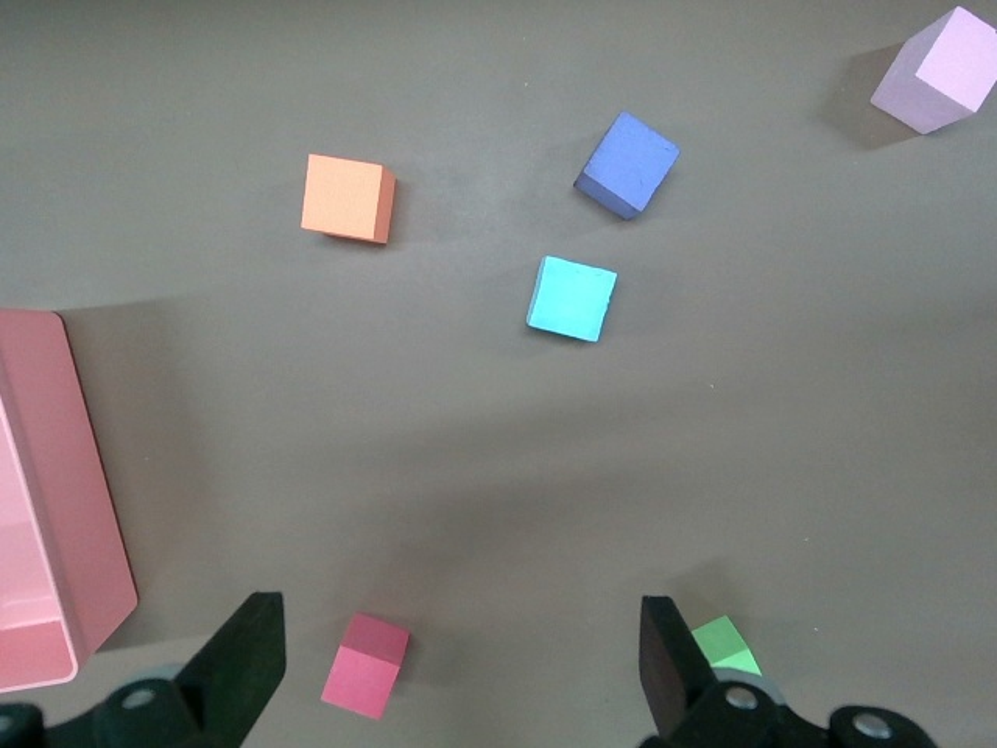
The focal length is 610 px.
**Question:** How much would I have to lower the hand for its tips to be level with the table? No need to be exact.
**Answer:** 0.41 metres

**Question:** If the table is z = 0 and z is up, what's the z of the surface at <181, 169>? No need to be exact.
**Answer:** 0.00 metres

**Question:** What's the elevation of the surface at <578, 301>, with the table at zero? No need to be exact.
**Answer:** 0.06 metres

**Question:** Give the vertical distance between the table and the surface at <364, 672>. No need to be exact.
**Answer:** 0.06 metres

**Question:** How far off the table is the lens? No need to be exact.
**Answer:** 0.56 metres

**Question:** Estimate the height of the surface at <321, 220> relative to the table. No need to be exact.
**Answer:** 0.06 metres

